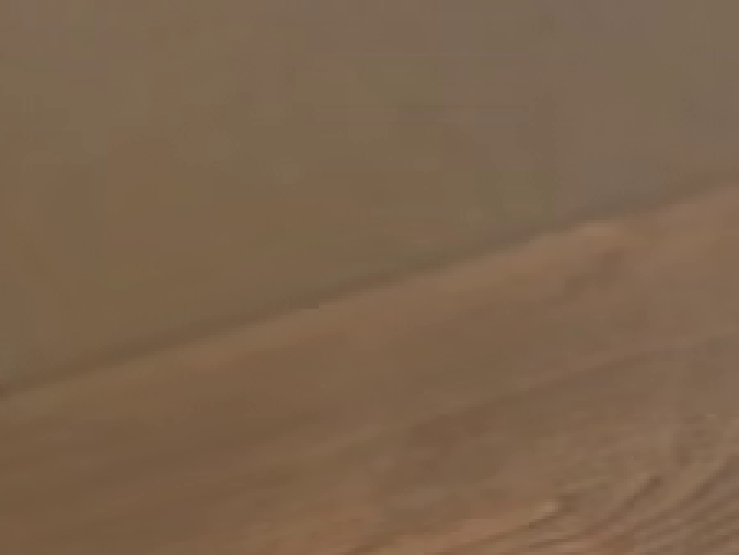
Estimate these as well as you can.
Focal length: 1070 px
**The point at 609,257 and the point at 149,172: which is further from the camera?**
I think the point at 149,172.

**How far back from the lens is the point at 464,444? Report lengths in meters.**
Depth: 0.457 m.

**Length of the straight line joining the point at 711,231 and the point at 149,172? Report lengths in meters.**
My estimate is 0.330 m.

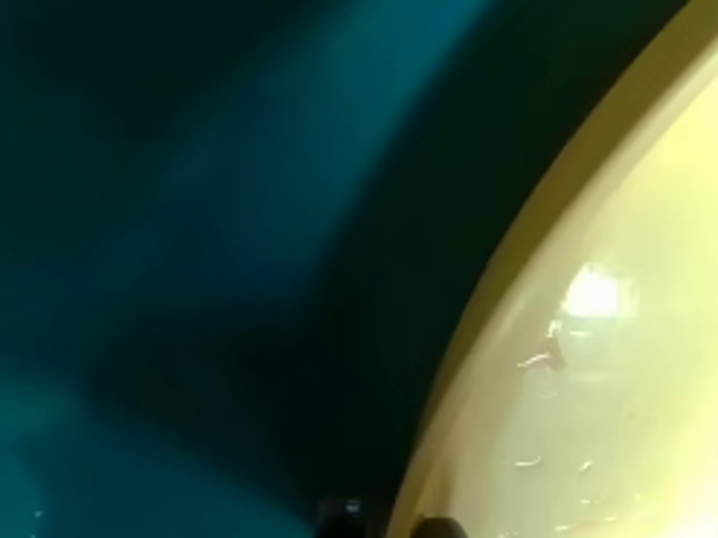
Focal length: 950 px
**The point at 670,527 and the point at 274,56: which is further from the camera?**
I think the point at 670,527.

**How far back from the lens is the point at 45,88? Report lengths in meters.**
Depth: 0.072 m.

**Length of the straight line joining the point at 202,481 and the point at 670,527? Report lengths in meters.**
My estimate is 0.049 m.

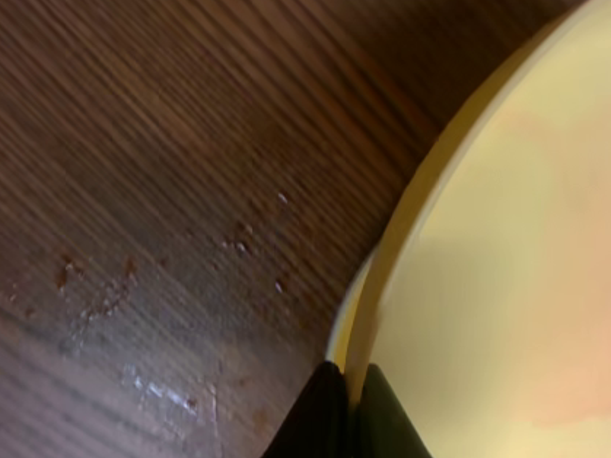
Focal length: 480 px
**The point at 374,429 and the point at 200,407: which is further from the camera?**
I think the point at 200,407.

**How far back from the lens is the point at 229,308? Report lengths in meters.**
Depth: 0.187 m.

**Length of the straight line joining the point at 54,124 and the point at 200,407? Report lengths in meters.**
My estimate is 0.119 m.

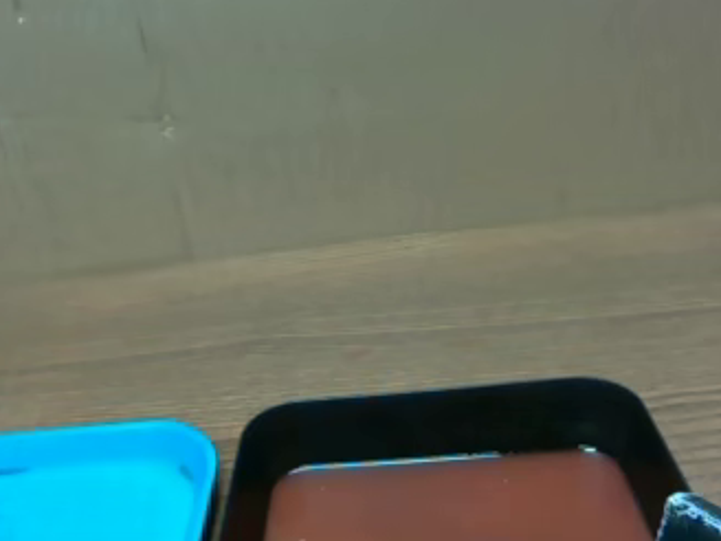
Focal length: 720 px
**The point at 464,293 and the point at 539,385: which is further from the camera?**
I think the point at 464,293.

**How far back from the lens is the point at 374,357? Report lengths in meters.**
Depth: 0.466 m.

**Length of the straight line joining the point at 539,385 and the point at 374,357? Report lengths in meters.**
My estimate is 0.139 m.

